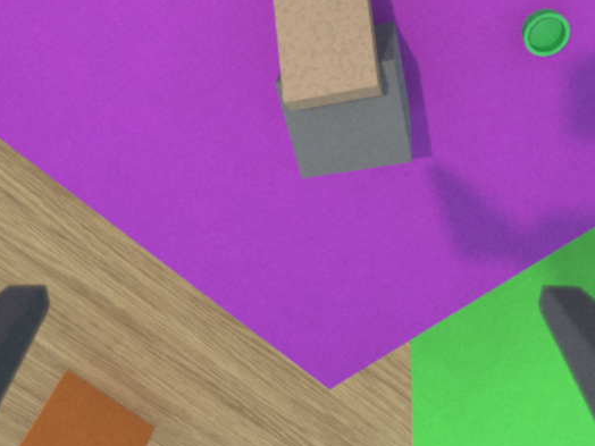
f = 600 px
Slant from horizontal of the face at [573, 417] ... 90 deg
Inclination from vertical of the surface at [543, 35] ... 90 deg
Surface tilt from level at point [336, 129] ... 0 deg
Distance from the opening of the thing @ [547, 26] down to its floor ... 0.5 inches
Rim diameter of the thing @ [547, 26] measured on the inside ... 1.1 inches
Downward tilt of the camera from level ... 55 deg
